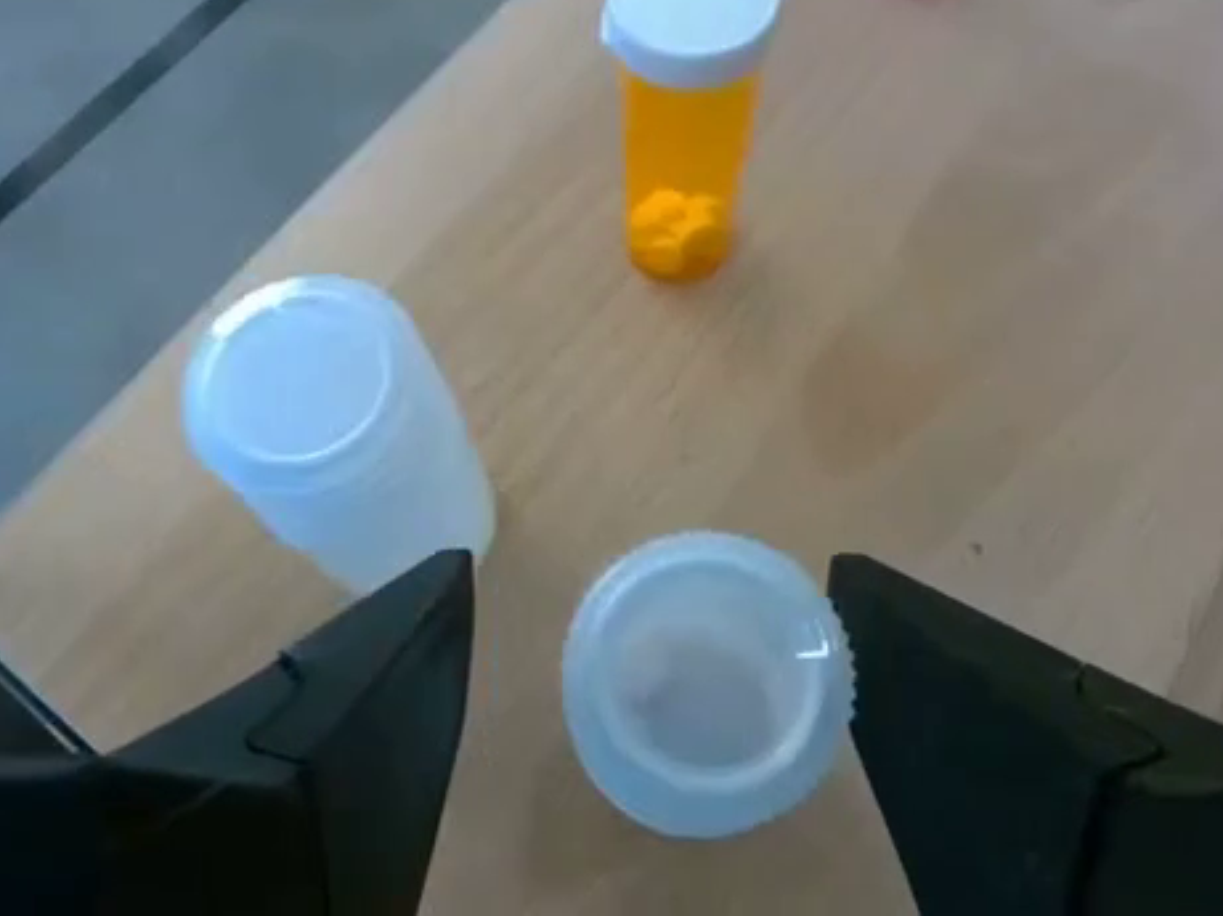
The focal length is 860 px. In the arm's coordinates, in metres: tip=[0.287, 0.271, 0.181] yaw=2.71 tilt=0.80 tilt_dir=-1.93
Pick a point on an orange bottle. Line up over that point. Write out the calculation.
Orange bottle: pixel (693, 9)
Where the gripper would land: (668, 595)
Error right in the picture ≈ 0.008 m
Error up in the picture ≈ 0.084 m
Picture right, in the arm's axes = (cos(yaw), sin(yaw)) = (cos(2.71), sin(2.71)) = (-0.908, 0.418)
Picture up, in the arm's axes = (-sin(yaw), cos(yaw)) = (-0.418, -0.908)
Move = error right × picture right + error up × picture up = 0.008 × (-0.908, 0.418) + 0.084 × (-0.418, -0.908) = (-0.042, -0.073) m
Target = tip + move = (0.287, 0.271) + (-0.042, -0.073) = (0.245, 0.198) m
Length of the move = √((-0.042)² + (-0.073)²) = 0.084 m
Lined up to begin with (within 0.02 m)? 0.084 ≥ 0.02, so no
